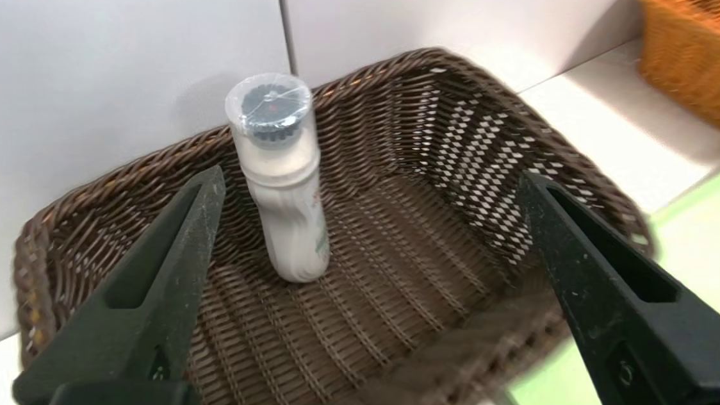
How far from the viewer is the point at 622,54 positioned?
0.46 metres

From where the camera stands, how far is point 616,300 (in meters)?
0.08

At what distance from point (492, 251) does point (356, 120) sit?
0.14 metres

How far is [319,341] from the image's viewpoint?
11.07 inches

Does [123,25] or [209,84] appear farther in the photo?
[209,84]

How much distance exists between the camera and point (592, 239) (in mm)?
101

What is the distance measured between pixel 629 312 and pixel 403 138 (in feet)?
0.87

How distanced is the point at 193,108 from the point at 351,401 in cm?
19.8

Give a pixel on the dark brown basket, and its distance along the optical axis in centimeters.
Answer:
[442, 153], 32.5 centimeters

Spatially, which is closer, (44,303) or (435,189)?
(44,303)

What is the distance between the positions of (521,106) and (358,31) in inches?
4.52

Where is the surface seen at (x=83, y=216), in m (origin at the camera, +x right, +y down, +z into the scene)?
(-0.159, 0.008, 0.229)

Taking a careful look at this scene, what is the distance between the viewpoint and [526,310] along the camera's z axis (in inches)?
8.57

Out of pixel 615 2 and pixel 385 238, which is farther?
pixel 615 2

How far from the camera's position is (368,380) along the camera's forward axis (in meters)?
0.27

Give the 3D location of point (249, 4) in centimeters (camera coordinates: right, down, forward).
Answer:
(-5.9, -10.5, 21.4)

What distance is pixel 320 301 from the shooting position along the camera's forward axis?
297 mm

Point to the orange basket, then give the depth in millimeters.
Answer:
(692,57), 369 millimeters

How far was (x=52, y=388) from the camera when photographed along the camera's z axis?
0.06 metres

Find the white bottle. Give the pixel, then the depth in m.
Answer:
[284, 191], 0.211 m
